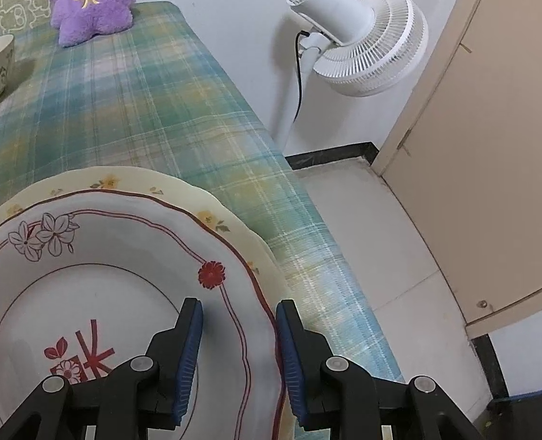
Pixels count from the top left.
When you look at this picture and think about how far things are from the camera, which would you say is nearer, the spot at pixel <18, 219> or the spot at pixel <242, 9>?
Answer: The spot at pixel <18, 219>
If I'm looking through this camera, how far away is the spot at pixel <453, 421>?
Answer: Approx. 2.0 inches
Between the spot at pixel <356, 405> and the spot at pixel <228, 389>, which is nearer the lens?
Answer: The spot at pixel <356, 405>
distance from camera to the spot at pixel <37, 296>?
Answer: Approx. 4.6 inches
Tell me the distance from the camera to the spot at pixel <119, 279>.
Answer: Approx. 5.3 inches
